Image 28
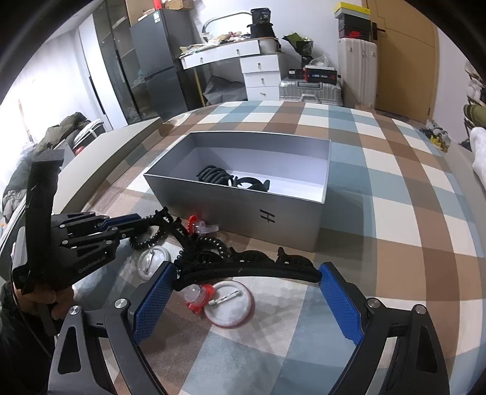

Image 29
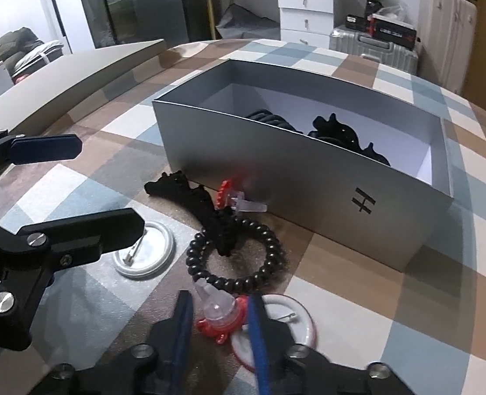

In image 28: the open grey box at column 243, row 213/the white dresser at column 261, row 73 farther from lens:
white dresser
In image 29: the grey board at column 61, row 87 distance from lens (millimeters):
305
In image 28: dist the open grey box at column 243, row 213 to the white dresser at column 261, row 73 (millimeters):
1669
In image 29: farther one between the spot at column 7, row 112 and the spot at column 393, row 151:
spot at column 7, row 112
